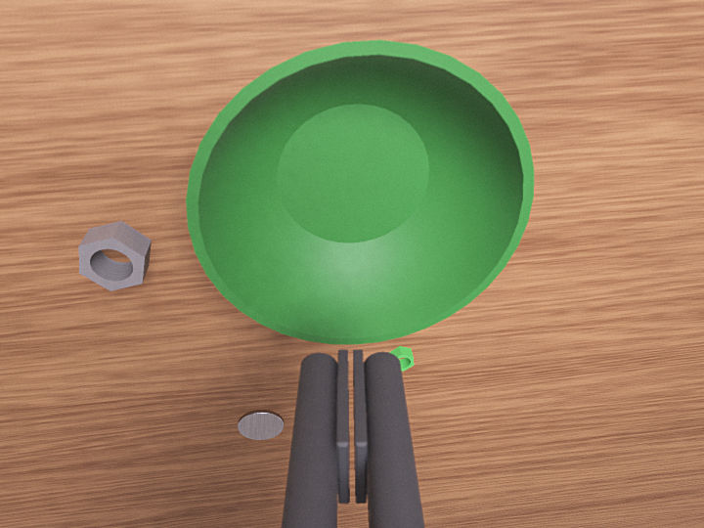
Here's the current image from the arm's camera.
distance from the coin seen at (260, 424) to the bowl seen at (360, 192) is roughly 131 millimetres
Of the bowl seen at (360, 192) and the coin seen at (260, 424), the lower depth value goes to the bowl.
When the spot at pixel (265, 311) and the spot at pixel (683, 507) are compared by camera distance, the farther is the spot at pixel (683, 507).
